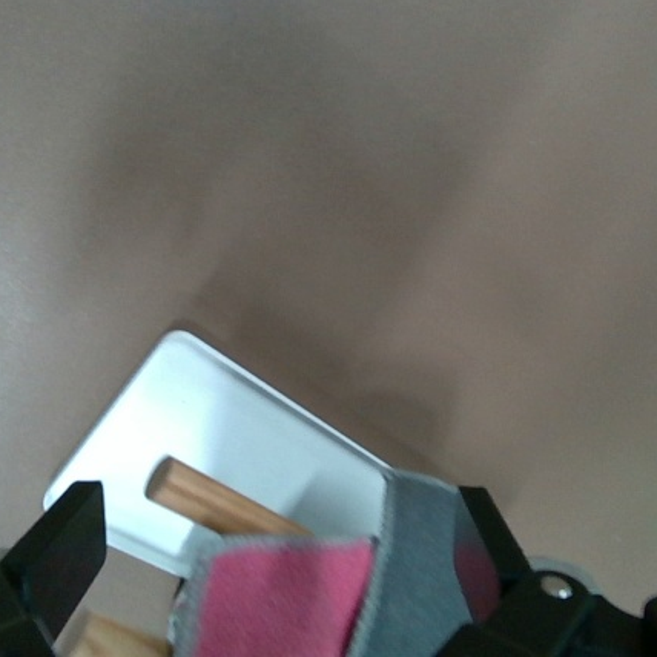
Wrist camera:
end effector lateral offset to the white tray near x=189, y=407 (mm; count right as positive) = -52
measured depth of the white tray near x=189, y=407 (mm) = 286
